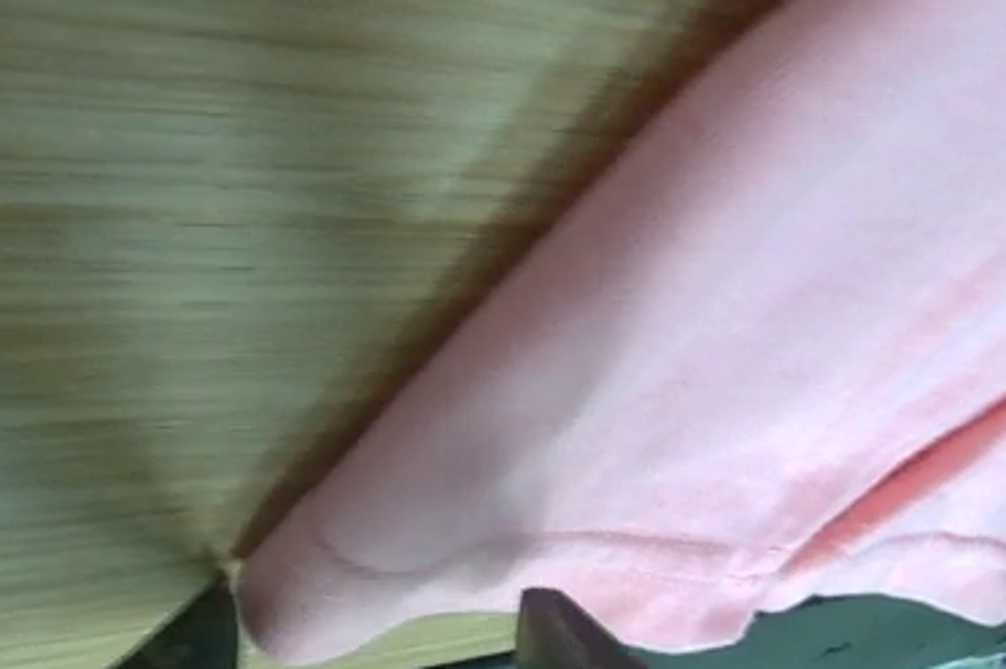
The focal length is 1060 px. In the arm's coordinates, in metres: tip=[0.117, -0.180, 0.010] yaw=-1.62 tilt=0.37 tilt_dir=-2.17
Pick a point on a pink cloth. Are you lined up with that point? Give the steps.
Pink cloth: pixel (902, 319)
Spot straight below the gripper: (380, 596)
Offset right in the picture ~ 0.067 m
Offset up in the picture ~ 0.036 m
Picture right, in the arm's axes = (cos(yaw), sin(yaw)) = (cos(-1.62), sin(-1.62)) = (-0.049, -0.999)
Picture up, in the arm's axes = (-sin(yaw), cos(yaw)) = (0.999, -0.049)
Move = offset right * picture right + offset up * picture up = 0.067 * (-0.049, -0.999) + 0.036 * (0.999, -0.049) = (0.033, -0.069) m
Target = tip + move = (0.117, -0.180) + (0.033, -0.069) = (0.150, -0.249) m
Distance to move = sqrt(0.033**2 + (-0.069)**2) = 0.076 m
Lined up (within 0.02 m)? 0.076 >= 0.02, so no
